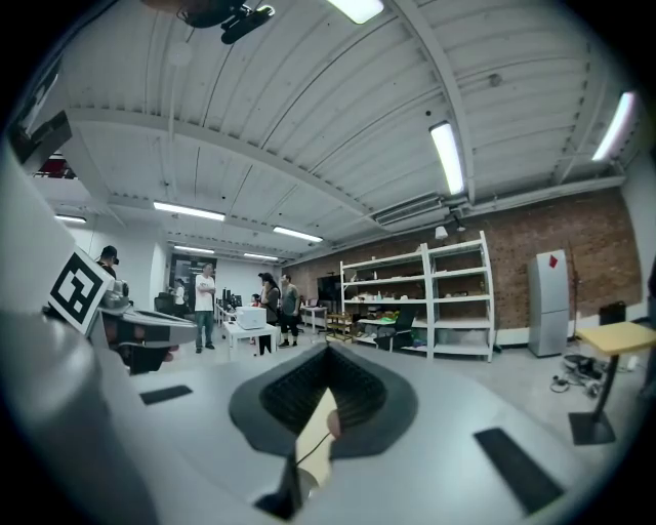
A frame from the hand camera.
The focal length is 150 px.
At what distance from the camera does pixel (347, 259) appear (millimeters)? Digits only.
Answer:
4367
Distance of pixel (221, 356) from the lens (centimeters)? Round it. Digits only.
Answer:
229
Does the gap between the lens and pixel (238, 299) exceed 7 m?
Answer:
No.
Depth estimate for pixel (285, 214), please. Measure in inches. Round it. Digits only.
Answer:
121
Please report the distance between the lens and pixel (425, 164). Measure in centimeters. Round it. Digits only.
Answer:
168
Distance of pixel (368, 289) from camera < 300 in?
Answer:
Yes.
